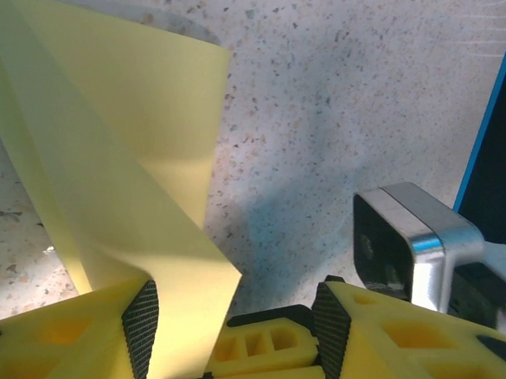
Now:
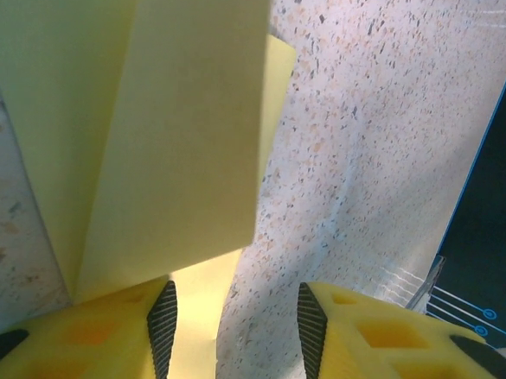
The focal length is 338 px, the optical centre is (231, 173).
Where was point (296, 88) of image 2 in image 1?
[276, 74]
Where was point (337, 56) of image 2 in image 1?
[309, 54]
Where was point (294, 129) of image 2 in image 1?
[276, 105]
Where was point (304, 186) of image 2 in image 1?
[286, 156]
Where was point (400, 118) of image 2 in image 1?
[373, 116]
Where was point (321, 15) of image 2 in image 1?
[294, 22]
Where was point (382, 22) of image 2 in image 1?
[347, 33]
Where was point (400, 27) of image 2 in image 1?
[365, 38]
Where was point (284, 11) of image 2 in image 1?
[265, 17]
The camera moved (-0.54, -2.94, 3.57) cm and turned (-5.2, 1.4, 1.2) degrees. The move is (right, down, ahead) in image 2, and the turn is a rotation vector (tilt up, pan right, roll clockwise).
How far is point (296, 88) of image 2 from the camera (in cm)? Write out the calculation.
In image 1: (276, 74)
Lens distortion: small
Without the rotation = (276, 74) rotated by (5.2, -1.4, -1.2) degrees = (266, 39)
Disparity in y = 39 - 88 = -49 px
Pixels from centre = 39 - 173 = -134 px
Depth = (focal length * move down - pixels from centre * move ahead) / disparity = (338 * (-2.94) - (-134) * 3.57) / (-49) = (-993.72 - (-478.38)) / (-49) = -515.34 / (-49) = 10.5 cm
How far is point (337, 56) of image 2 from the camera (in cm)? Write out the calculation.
In image 1: (309, 54)
Lens distortion: small
Without the rotation = (309, 54) rotated by (5.2, -1.4, -1.2) degrees = (300, 17)
Disparity in y = 17 - 56 = -39 px
Pixels from centre = 17 - 173 = -156 px
Depth = (focal length * move down - pixels from centre * move ahead) / disparity = (338 * (-2.94) - (-156) * 3.57) / (-39) = (-993.72 - (-556.92)) / (-39) = -436.8 / (-39) = 11.2 cm
